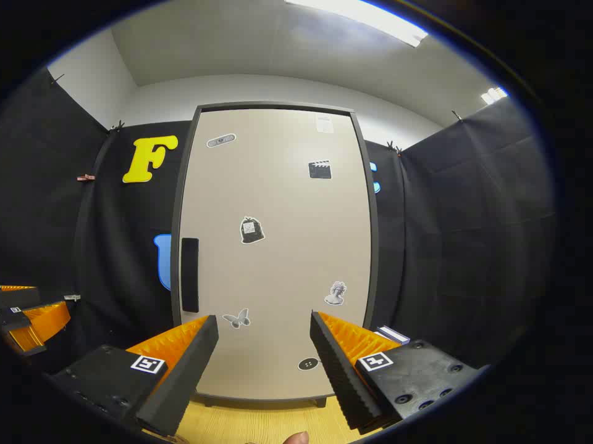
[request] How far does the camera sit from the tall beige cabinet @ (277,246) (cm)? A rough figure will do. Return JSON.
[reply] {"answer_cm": 33}
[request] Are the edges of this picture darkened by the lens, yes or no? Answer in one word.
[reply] Yes
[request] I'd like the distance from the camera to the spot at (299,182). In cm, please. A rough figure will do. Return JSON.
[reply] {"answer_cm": 36}
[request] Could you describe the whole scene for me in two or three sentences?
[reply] A wide-angle view shows a tall beige cabinet-like panel with a dark frame, decorated with several black-and-white stickers. Black cloth hangs on both sides, with a few colorful shapes attached to it, and a bright ceiling light shines overhead. Black and orange gripper jaws with printed square markers reach in from the bottom.
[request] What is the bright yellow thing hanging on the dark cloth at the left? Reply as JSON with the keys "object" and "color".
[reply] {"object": "letter F", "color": "yellow"}
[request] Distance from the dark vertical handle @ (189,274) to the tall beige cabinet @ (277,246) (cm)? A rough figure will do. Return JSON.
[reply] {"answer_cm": 17}
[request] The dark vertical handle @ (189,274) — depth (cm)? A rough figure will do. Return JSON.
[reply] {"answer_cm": 30}
